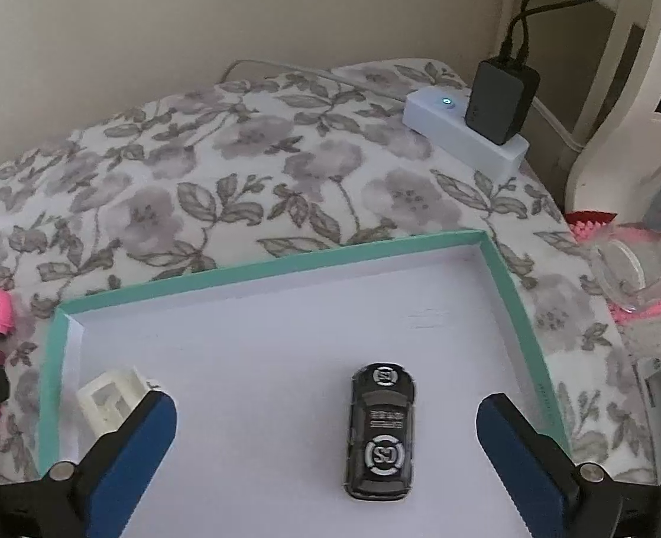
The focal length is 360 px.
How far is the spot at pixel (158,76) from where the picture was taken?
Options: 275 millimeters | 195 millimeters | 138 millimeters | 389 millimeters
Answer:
389 millimeters
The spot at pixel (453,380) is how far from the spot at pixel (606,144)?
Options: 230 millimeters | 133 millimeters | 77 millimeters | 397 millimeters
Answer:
230 millimeters
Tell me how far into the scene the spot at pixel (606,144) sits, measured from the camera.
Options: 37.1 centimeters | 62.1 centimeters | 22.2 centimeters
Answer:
22.2 centimeters
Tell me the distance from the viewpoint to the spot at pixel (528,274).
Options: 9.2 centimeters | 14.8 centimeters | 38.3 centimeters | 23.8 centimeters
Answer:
23.8 centimeters
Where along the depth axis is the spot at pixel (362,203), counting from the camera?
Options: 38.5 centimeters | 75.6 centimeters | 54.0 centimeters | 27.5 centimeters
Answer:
27.5 centimeters
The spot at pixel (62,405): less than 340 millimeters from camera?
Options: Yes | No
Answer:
Yes
